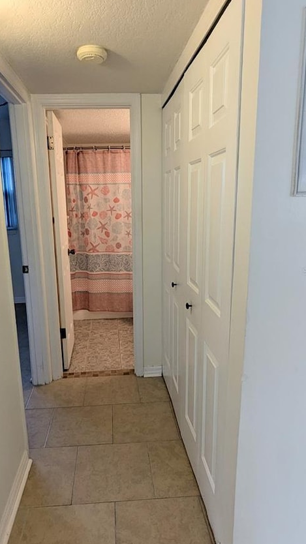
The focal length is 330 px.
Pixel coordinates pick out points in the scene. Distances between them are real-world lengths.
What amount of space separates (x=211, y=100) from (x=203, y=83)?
159mm

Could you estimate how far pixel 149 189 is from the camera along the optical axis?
2387 millimetres

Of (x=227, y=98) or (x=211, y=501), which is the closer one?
(x=227, y=98)

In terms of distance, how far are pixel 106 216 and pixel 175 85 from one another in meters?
2.07

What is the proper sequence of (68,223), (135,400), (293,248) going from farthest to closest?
(68,223) → (135,400) → (293,248)

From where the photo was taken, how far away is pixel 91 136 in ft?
11.4

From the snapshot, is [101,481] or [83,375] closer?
[101,481]

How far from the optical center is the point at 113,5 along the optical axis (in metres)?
1.16

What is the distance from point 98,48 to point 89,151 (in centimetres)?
217

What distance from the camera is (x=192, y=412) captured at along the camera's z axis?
5.52 ft

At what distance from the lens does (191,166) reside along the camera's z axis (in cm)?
156

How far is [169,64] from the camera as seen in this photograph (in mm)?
1743

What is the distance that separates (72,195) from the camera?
12.0ft

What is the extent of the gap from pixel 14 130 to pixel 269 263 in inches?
74.9

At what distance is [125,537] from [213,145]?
161 cm

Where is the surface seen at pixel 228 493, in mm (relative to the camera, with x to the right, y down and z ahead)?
(255, 755, 1155)

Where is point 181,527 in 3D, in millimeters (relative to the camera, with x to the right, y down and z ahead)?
(120, 1095, 1441)

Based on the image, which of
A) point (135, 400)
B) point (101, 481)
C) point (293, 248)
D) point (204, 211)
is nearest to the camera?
point (293, 248)

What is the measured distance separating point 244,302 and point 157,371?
6.10 ft

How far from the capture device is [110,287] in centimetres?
394

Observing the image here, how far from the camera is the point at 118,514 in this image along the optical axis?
4.89 feet

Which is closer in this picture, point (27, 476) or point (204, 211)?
point (204, 211)

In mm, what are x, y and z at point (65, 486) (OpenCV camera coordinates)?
(-435, 1064, 1625)
